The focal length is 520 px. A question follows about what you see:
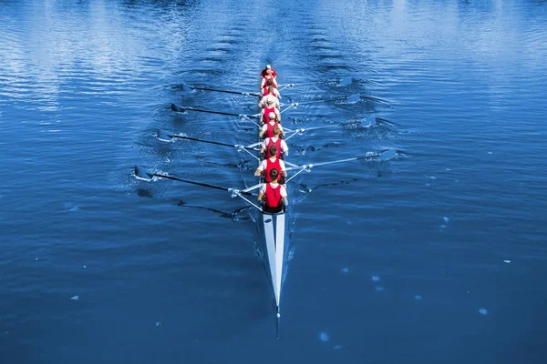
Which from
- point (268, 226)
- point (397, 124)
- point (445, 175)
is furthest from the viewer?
point (397, 124)

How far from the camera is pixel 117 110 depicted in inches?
1352

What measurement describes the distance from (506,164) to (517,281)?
10411 mm

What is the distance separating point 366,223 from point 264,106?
471 inches

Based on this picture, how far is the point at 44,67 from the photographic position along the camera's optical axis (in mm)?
45781

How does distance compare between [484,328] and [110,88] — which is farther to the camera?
[110,88]

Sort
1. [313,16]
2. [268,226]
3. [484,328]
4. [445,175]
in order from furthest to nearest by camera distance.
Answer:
[313,16] > [445,175] > [268,226] > [484,328]

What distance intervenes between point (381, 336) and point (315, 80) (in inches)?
1197

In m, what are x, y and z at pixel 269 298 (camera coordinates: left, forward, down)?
(0.12, 15.57, 3.48)

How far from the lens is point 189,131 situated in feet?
98.9

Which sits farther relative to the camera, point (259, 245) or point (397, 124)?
point (397, 124)

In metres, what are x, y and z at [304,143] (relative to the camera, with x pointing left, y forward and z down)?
(-1.65, 28.25, -2.09)

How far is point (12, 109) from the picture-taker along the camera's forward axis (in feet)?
112

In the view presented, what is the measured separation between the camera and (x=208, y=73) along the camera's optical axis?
4434 cm

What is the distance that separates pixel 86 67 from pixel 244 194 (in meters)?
30.6

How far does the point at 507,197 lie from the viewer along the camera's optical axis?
874 inches

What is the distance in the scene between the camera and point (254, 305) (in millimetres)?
15398

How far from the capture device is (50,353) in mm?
13797

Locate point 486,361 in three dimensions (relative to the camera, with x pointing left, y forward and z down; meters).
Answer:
(-5.46, 13.44, 4.61)

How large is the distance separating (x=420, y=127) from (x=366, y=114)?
3754 millimetres

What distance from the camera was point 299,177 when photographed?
79.3ft

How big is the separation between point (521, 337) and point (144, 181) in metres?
16.3

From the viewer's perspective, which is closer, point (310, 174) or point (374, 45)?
point (310, 174)
